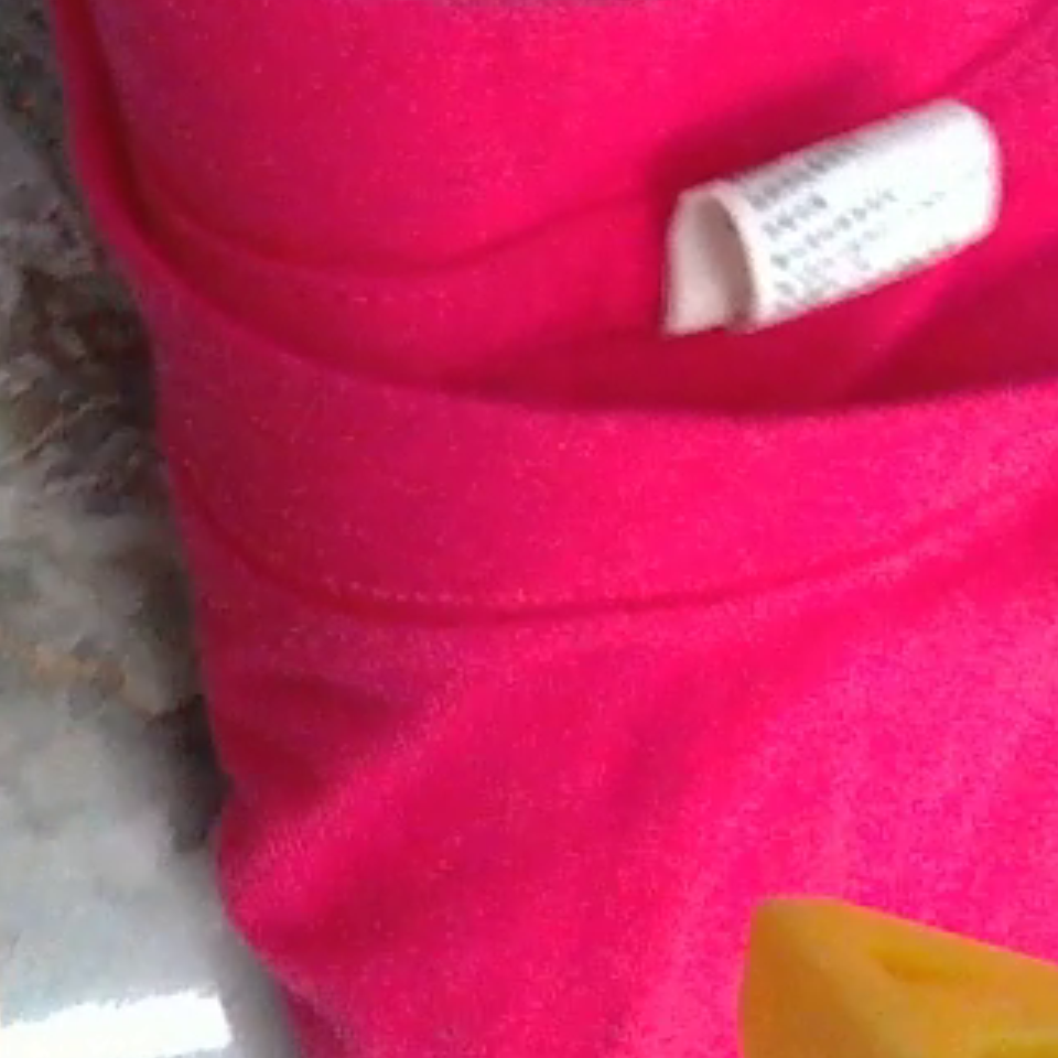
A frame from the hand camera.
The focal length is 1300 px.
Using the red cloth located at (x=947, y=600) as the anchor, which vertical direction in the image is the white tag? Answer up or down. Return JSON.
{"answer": "up"}

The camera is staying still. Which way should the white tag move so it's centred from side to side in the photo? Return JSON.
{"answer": "left"}

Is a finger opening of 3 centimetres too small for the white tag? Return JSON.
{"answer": false}

